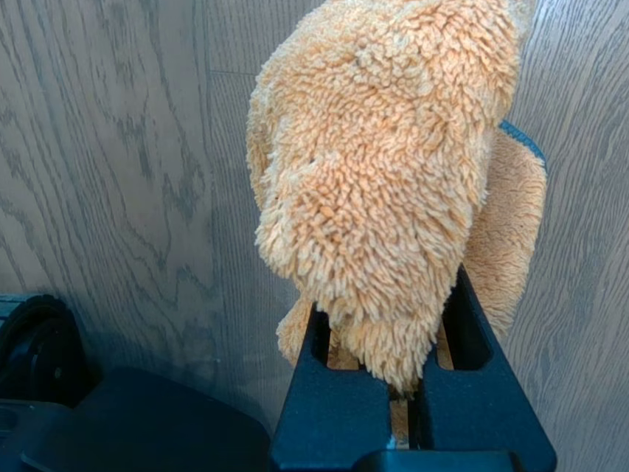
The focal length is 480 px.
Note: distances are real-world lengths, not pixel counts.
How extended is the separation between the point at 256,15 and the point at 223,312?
29.1cm

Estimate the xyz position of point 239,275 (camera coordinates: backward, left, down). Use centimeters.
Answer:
(-48.8, 7.5, 4.1)

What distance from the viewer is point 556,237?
435mm

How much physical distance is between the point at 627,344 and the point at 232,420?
0.438 m

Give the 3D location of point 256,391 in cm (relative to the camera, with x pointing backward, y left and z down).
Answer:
(-55.3, 6.6, 18.0)

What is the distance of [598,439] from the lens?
543 mm

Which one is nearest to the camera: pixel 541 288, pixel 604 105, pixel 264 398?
pixel 604 105

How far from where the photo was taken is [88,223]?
47.6 centimetres

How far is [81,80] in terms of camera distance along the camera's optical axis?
1.365 ft

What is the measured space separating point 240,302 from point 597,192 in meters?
0.363

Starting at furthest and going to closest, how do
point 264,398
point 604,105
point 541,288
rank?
point 264,398 > point 541,288 > point 604,105

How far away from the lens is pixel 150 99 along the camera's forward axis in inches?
16.45

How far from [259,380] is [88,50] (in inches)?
14.61

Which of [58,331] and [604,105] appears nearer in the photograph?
[604,105]

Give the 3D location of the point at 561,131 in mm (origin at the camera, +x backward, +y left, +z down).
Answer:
(-391, -212, -89)

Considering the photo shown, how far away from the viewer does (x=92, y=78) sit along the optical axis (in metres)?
0.414

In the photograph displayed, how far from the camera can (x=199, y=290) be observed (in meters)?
0.500

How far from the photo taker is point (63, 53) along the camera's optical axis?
1.335 ft

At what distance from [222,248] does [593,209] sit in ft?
1.164

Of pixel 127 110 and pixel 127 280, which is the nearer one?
pixel 127 110

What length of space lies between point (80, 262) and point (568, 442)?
1.941 feet

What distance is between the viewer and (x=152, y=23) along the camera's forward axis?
1.279 ft
